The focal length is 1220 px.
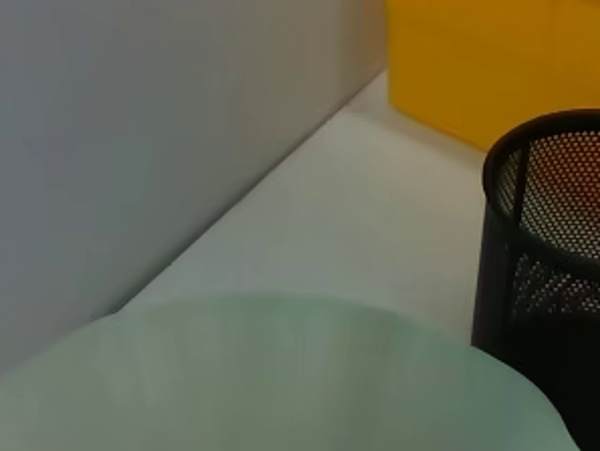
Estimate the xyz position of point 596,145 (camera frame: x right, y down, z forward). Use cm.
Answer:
(10.3, -2.8, 42.6)

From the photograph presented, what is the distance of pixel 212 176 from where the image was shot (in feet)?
1.73

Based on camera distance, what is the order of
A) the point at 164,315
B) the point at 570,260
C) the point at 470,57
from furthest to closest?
the point at 470,57
the point at 164,315
the point at 570,260

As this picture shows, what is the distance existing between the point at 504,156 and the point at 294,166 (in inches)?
6.99

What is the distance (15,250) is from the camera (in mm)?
434

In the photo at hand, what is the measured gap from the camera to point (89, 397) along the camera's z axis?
0.40 metres

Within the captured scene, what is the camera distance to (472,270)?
1.686 ft

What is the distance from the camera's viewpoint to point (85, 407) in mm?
398

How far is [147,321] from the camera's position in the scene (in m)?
0.41

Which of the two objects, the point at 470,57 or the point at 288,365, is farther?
the point at 470,57

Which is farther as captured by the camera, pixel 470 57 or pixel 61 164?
pixel 470 57

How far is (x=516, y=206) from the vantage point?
17.13 inches

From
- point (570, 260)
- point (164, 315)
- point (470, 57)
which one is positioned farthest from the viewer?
point (470, 57)

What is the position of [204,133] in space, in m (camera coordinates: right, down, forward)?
(-0.040, -0.038, 0.511)

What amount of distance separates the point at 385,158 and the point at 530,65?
3.45 inches

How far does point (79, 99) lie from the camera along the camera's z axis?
17.10 inches

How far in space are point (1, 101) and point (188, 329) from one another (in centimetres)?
9.6

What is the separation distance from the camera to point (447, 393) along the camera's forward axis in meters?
0.40

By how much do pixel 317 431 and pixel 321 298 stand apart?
45mm

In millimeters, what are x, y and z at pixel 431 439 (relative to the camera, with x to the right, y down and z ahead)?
(43, 71, 402)

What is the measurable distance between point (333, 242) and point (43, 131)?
0.15 meters

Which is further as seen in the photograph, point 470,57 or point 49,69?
point 470,57

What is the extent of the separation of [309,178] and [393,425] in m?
0.18
